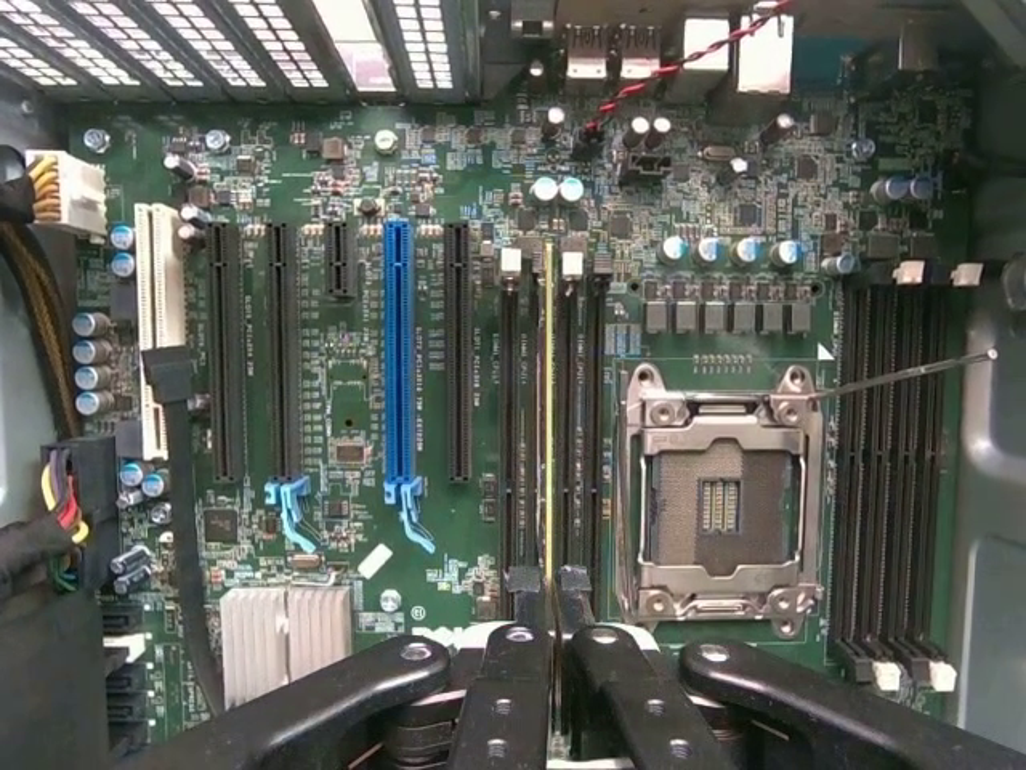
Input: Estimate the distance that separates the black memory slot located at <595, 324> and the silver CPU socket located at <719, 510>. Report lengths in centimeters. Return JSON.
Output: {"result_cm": 8.2}
